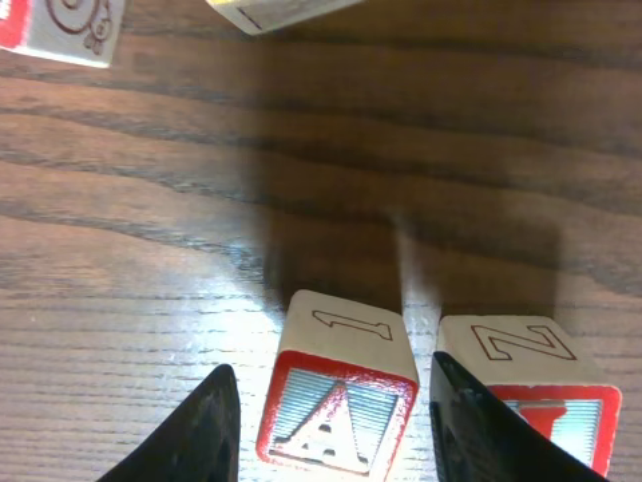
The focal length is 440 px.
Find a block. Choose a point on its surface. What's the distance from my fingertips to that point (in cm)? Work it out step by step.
Where the fingertips would meet: at (321, 398), depth ≈ 9.5 cm
Block: at (343, 390), depth ≈ 8.8 cm
Forward = object depth − fingertip depth = 8.8 − 9.5 = -0.7 cm
Right of the fingertips ≈ 0.4 cm
Down from the fingertips ≈ -0.4 cm
Distance = √(forward² + right² + down²) = √((-0.7)² + 0.4² + (-0.4)²) = 0.9 cm
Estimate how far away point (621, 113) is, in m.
0.098
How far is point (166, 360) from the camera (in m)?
0.122
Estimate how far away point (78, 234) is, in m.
0.113
